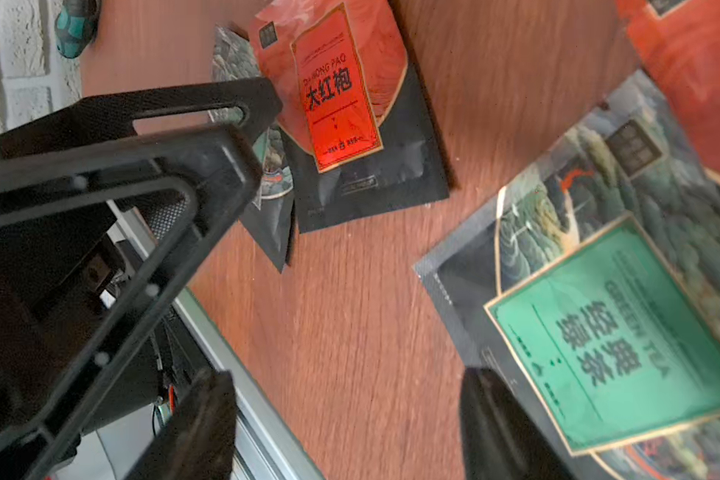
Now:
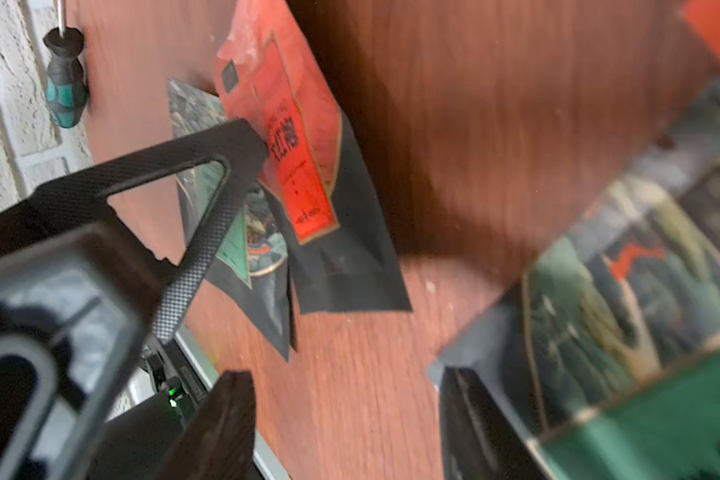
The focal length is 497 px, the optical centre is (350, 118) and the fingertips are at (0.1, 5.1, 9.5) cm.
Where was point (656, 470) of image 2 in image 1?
[567, 306]
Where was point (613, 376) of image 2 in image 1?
[550, 251]
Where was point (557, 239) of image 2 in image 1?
[528, 165]
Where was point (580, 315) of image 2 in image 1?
[535, 214]
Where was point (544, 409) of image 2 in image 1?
[500, 281]
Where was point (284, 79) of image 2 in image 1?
[345, 38]
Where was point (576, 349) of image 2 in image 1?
[529, 237]
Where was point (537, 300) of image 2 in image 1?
[507, 207]
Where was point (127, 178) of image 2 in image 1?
[160, 107]
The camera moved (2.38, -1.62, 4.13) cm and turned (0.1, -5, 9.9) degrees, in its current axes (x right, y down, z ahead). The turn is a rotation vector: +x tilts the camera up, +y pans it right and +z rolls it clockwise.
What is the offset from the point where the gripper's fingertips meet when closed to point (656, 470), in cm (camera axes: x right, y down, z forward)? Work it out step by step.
Match in image 1: (567, 306)
Lens distortion: small
Without the rotation = (567, 306) rotated by (-0.1, 5, -9.9) degrees = (652, 270)
Disparity in y = 270 - 470 = -200 px
Pixels from centre = 270 - 118 = 152 px
Depth = (focal length * move down - pixels from centre * move ahead) / disparity = (497 * (-1.62) - 152 * 4.13) / (-200) = (-805.14 - 627.76) / (-200) = -1432.9 / (-200) = 7.2 cm
Right of the camera: about 4.4 cm
Down from the camera: about 4.7 cm
Offset = (right, down, depth) - fingertips = (4.4, 4.7, 7.2) - (0.1, 5.1, 9.5) = (4.3, -0.4, -2.3) cm
Between the fingers? maybe
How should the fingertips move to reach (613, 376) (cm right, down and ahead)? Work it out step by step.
Match in image 1: (550, 251)
Lens distortion: small
Without the rotation = (550, 251) rotated by (-0.1, 5, -9.9) degrees = (624, 216)
Disparity in y = 216 - 376 = -160 px
Pixels from centre = 216 - 118 = 98 px
Depth = (focal length * move down - pixels from centre * move ahead) / disparity = (497 * (-1.62) - 98 * 4.13) / (-160) = (-805.14 - 404.74) / (-160) = -1209.88 / (-160) = 7.6 cm
Right of the camera: about 4.0 cm
Down from the camera: about 3.7 cm
Offset = (right, down, depth) - fingertips = (4.0, 3.7, 7.6) - (0.1, 5.1, 9.5) = (3.9, -1.4, -1.9) cm
Between the fingers? no
